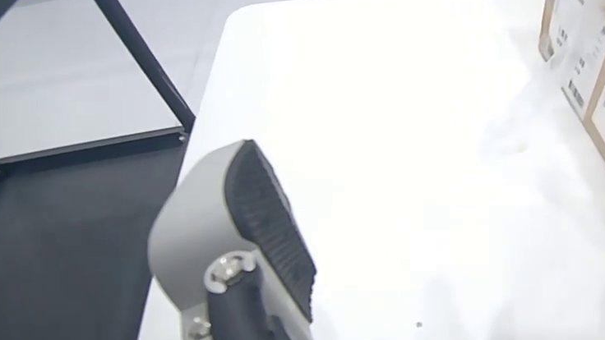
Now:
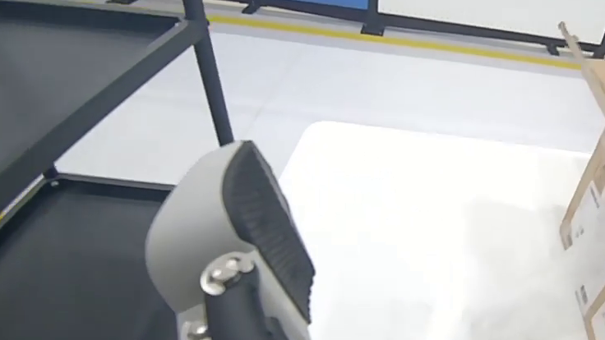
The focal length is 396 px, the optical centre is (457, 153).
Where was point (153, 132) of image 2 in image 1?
[94, 109]
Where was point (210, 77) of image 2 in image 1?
out of view
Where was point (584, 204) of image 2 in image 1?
[560, 1]
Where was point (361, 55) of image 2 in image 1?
out of view
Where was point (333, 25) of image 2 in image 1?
out of view
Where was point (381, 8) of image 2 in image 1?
out of view
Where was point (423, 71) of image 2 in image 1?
out of view
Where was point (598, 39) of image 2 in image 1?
out of view
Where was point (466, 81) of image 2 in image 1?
out of view
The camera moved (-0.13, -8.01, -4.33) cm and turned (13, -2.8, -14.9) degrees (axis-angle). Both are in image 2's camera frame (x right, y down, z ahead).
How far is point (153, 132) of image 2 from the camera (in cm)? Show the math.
Same point in image 1: (94, 109)
Lens distortion: too large to triangulate
Estimated depth ≈ 142.9 cm
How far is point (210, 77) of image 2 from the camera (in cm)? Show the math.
Same point in image 1: out of view, so can't triangulate
Estimated depth ≈ 58.7 cm
